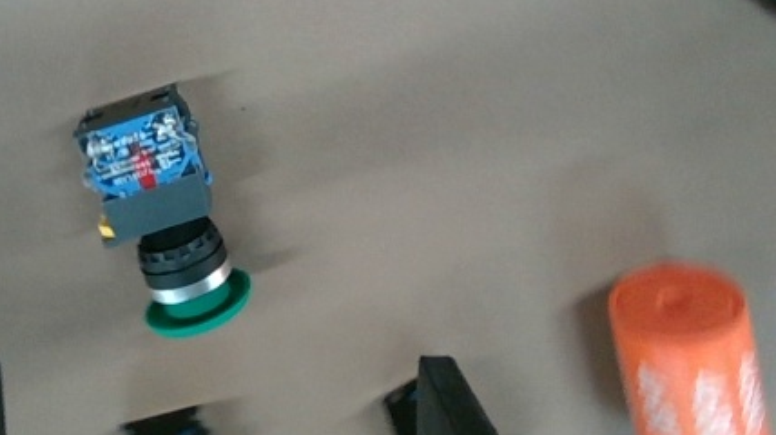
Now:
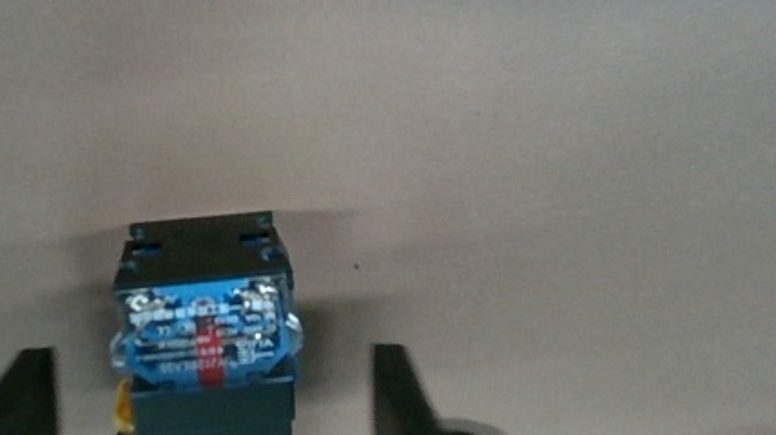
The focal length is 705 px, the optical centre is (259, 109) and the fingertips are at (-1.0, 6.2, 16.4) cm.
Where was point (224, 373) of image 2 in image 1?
[154, 178]
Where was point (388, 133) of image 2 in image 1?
[256, 25]
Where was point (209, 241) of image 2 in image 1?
[132, 104]
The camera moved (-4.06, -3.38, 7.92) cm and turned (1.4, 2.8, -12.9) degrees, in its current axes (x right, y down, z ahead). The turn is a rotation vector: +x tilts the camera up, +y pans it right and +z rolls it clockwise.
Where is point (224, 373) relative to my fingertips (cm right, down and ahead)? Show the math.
Match in image 1: (154, 178)
Lens distortion: small
Corrected for the turn = (154, 178) rotated by (-1.4, -2.8, 12.9) degrees = (104, 167)
Disparity in y = 167 − 373 = -206 px
Pixels from centre = 167 − 109 = 58 px
Depth = (focal length × move down − pixels from centre × move ahead) ÷ disparity = (705 × (-3.38) − 58 × 7.92) ÷ (-206) = (-2382.9 − 459.36) ÷ (-206) = -2842.26 ÷ (-206) = 13.8 cm
Right of the camera = (x − centre x) × depth ÷ focal length = (224 − 259) × 13.8 ÷ 705 = -0.7 cm
Down from the camera = (y − centre y) × depth ÷ focal length = (373 − 109) × 13.8 ÷ 705 = 5.2 cm
From the fingertips = (right, down, depth) − fingertips = (-0.7, 5.2, 13.8) − (-1.0, 6.2, 16.4) = (0.3, -1.0, -2.6) cm
Is that point where the fingertips would close? maybe
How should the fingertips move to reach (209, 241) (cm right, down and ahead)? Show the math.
Match in image 1: (132, 104)
Lens distortion: small
Corrected for the turn = (132, 104) rotated by (-1.4, -2.8, 12.9) degrees = (99, 89)
Disparity in y = 89 − 241 = -152 px
Pixels from centre = 89 − 109 = -20 px
Depth = (focal length × move down − pixels from centre × move ahead) ÷ disparity = (705 × (-3.38) − (-20) × 7.92) ÷ (-152) = (-2382.9 − (-158.4)) ÷ (-152) = -2224.5 ÷ (-152) = 14.6 cm
Right of the camera = (x − centre x) × depth ÷ focal length = (209 − 259) × 14.6 ÷ 705 = -1.0 cm
Down from the camera = (y − centre y) × depth ÷ focal length = (241 − 109) × 14.6 ÷ 705 = 2.7 cm
From the fingertips = (right, down, depth) − fingertips = (-1.0, 2.7, 14.6) − (-1.0, 6.2, 16.4) = (0.0, -3.5, -1.8) cm
Is that point where the fingertips would close? no
